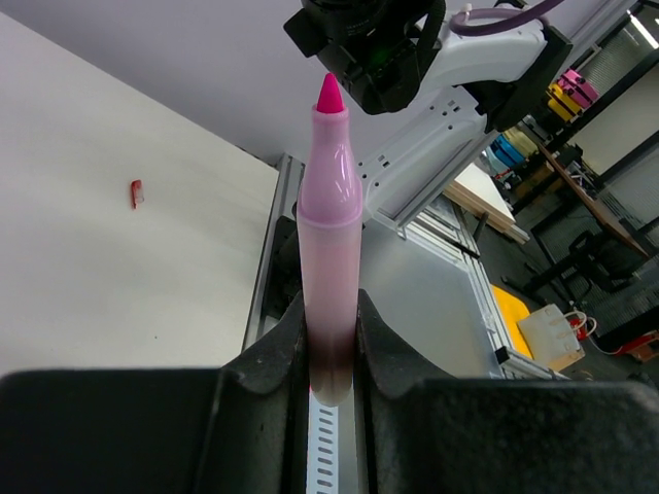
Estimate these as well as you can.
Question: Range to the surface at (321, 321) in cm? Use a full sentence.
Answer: From the viewpoint of this photo, the surface at (321, 321) is 10.8 cm away.

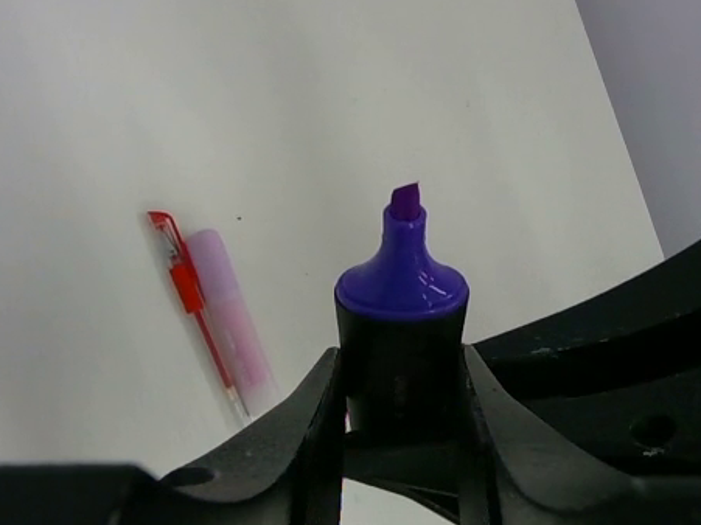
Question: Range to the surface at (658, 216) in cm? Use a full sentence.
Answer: From the viewpoint of this photo, the surface at (658, 216) is 80.5 cm away.

